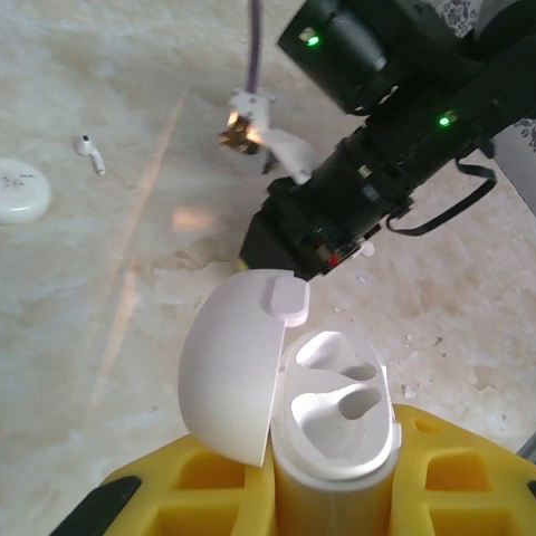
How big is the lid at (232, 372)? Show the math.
True size ≈ 3.2 cm
Endpoints: (210, 447), (264, 270)
Apparent size = √((264 − 210)² + (447 − 270)²) = 185 px
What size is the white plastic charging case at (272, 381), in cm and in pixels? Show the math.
True size ≈ 3.6 cm
Endpoints: (200, 310), (366, 474)
Apparent size = √((366 − 200)² + (474 − 310)²) = 233 px
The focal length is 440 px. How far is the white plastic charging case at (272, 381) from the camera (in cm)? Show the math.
Depth = focal length × true size / apparent size = 440 × 3.6 / 233 = 6.8 cm
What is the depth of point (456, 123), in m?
0.243
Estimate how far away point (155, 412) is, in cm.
27.6
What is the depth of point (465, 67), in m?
0.217
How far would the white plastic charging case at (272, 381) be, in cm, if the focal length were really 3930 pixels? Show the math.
Depth = focal length × true size / apparent size = 3930 × 3.6 / 233 = 60.7 cm
